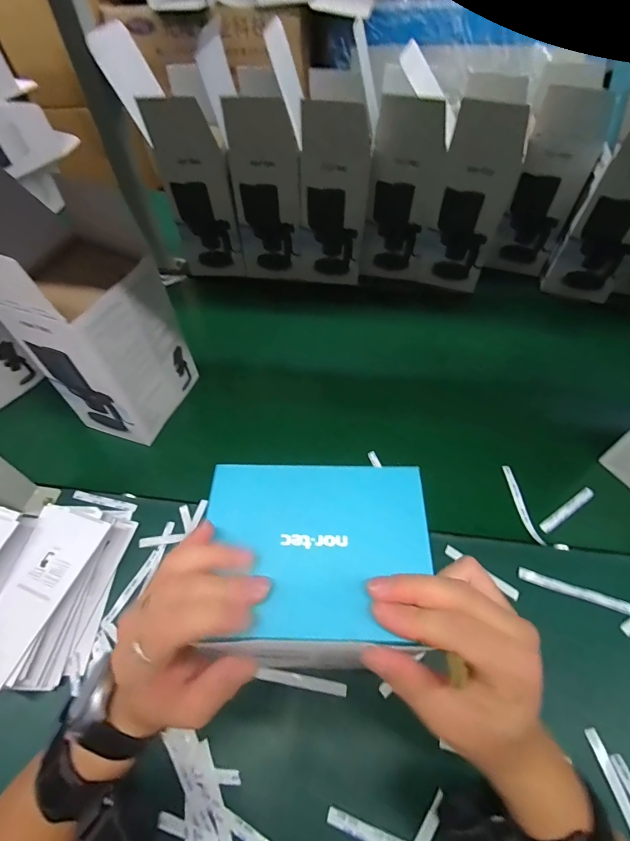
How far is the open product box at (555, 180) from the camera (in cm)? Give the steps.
Opposite edges: (585, 88), (520, 275)
Physical size ≈ 34.8 cm
Apparent size = sqrt((585 - 520)^2 + (275 - 88)^2) = 198 px
Focal length ≈ 400 px
Distance from the camera = focal length * physical size / apparent size = 400 * 34.8 / 198 = 70.3 cm
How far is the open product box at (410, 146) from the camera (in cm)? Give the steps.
Opposite edges: (414, 41), (387, 278)
Physical size ≈ 42.5 cm
Apparent size = sqrt((414 - 387)^2 + (278 - 41)^2) = 239 px
Distance from the camera = focal length * physical size / apparent size = 400 * 42.5 / 239 = 71.1 cm
